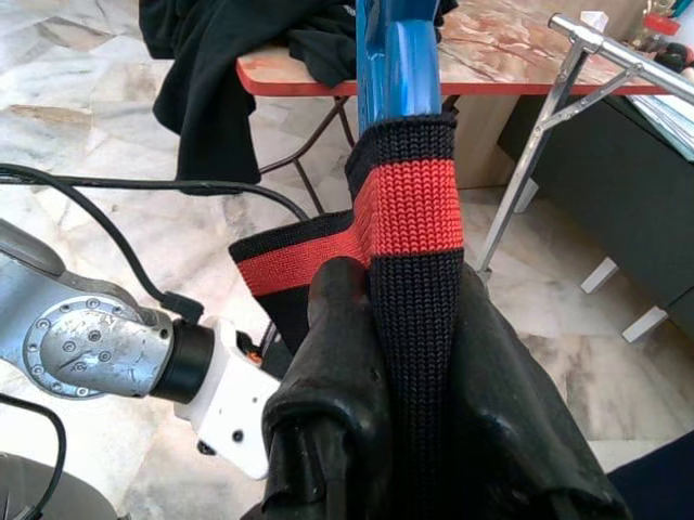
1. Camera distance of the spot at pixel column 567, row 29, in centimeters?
69.0 cm
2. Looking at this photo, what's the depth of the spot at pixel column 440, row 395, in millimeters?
62 mm
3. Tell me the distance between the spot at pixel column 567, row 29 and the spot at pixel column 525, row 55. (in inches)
6.5 in
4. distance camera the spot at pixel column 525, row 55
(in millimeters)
852 mm
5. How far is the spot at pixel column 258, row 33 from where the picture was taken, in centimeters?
64.7 cm
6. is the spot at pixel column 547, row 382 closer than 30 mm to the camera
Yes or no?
no
